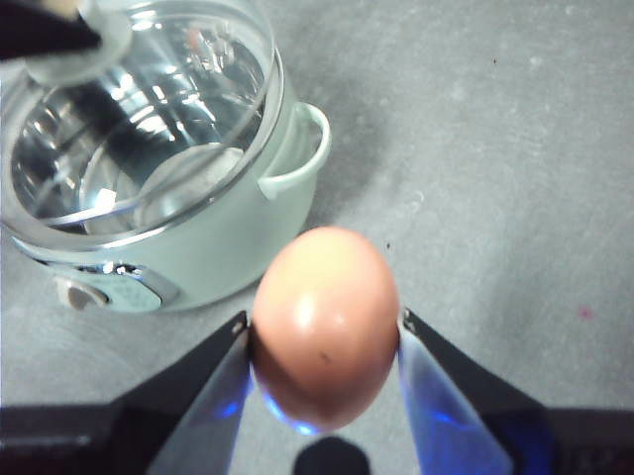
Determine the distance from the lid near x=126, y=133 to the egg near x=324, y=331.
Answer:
Somewhere around 0.396 m.
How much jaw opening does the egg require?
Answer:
0.038 m or so.
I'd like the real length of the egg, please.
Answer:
Roughly 0.054 m.
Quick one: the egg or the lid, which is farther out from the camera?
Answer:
Probably the lid.
